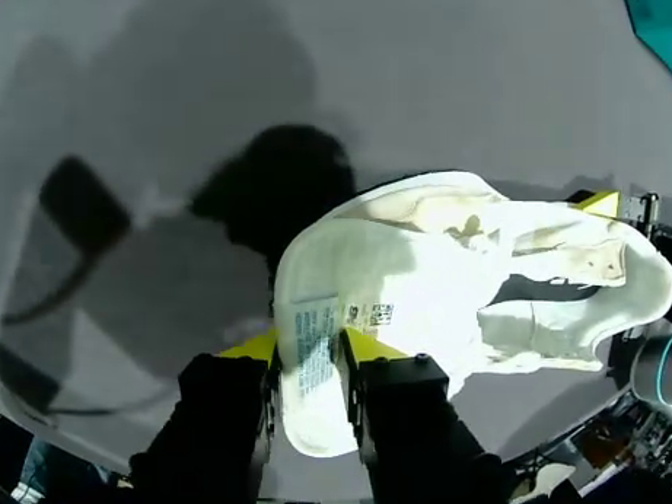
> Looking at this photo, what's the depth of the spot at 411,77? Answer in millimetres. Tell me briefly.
The spot at 411,77 is at a depth of 170 mm.
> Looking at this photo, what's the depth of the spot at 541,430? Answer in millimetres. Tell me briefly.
The spot at 541,430 is at a depth of 327 mm.
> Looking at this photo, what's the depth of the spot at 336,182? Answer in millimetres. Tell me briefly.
The spot at 336,182 is at a depth of 186 mm.
